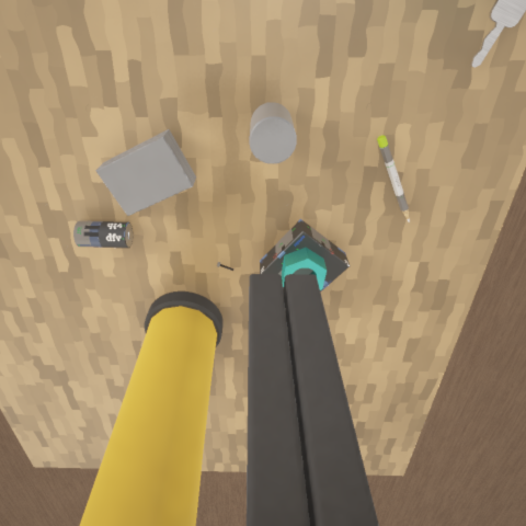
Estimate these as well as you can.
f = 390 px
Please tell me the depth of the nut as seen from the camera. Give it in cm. approx. 35.4cm
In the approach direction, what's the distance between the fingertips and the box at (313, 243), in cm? approx. 22.9cm
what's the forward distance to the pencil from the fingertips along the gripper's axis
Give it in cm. approx. 24.6cm
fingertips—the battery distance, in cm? approx. 29.7cm
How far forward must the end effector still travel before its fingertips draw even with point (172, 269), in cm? approx. 25.9cm
